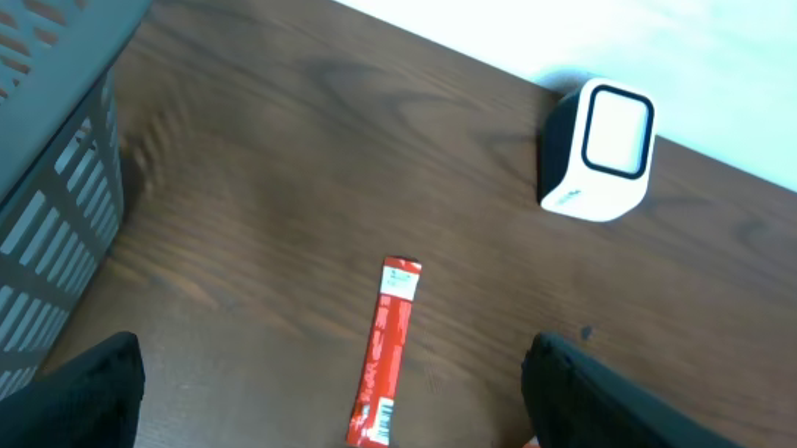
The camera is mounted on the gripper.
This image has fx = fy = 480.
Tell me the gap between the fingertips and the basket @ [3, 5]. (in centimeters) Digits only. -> 26.4
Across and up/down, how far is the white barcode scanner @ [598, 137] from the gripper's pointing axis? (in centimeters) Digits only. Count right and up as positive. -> (25.3, -8.4)
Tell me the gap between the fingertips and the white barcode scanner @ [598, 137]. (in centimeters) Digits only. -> 44.7
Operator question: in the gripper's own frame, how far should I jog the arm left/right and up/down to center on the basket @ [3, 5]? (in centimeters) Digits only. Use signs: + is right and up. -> (-17.3, 5.0)
